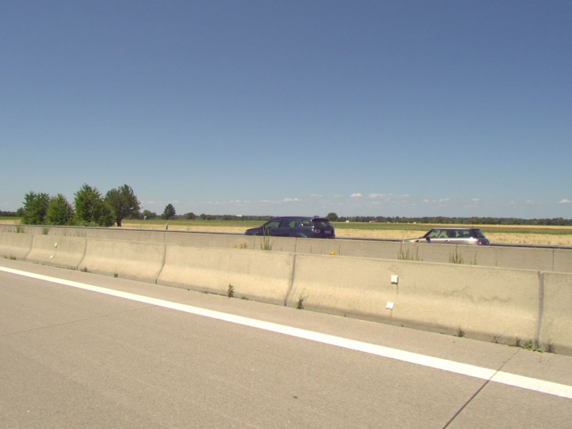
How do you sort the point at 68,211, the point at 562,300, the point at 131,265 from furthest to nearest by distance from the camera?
the point at 68,211
the point at 131,265
the point at 562,300

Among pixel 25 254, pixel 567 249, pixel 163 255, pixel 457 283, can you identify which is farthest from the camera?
pixel 25 254

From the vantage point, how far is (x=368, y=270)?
640 centimetres

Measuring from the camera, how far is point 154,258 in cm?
950

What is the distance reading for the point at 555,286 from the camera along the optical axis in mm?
4971

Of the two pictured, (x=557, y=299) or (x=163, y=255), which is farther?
(x=163, y=255)

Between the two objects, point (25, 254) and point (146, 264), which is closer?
point (146, 264)

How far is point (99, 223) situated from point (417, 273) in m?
58.0

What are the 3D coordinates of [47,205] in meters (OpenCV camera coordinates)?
(-38.01, -1.42, 68.94)

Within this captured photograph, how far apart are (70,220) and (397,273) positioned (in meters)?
60.4

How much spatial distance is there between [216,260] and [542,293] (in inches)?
211

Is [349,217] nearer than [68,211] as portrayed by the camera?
Yes

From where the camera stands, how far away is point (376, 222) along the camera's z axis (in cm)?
1713

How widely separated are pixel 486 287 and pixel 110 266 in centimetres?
843

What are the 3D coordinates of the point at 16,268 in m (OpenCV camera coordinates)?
(-7.46, 1.46, 11.96)

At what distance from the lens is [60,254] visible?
40.4 feet

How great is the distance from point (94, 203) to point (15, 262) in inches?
1859

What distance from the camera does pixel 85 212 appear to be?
57216 millimetres

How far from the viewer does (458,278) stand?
5614mm

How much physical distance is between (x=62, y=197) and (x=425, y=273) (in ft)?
223

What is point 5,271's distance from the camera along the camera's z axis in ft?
37.6

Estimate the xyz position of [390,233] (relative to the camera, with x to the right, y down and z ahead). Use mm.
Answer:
(4057, 710, 17402)

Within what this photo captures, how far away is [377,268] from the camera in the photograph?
627 centimetres
